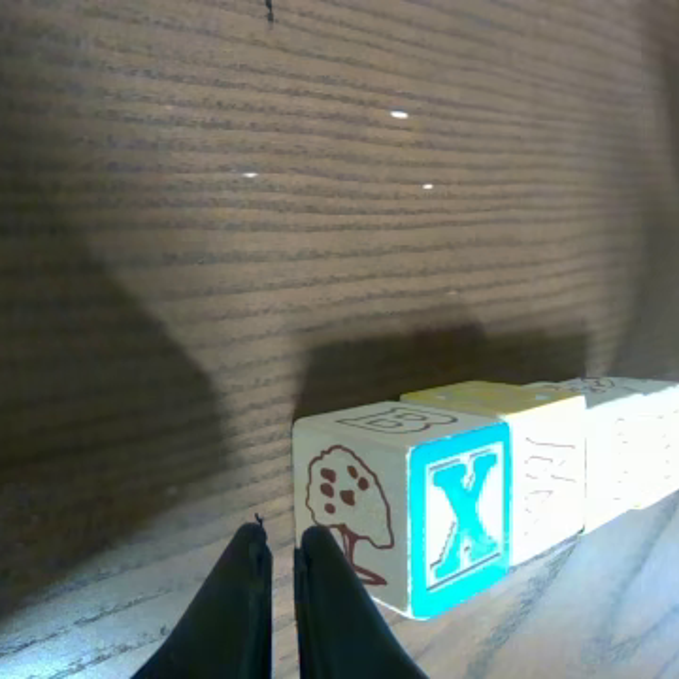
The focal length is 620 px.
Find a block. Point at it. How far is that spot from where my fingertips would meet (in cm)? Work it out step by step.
Where the fingertips would meet: pixel (277, 557), depth: about 9.5 cm
Block: pixel (398, 463), depth: about 10.2 cm
Ahead = object depth - fingertip depth = 10.2 - 9.5 = 0.7 cm
Right of the fingertips: about 2.0 cm
Down from the fingertips: about -1.3 cm
Total distance = sqrt(ahead^2 + right^2 + down^2) = sqrt(0.7^2 + 2.0^2 + (-1.3)^2) = 2.5 cm
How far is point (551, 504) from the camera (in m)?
0.125
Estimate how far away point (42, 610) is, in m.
0.093
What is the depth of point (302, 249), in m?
0.122
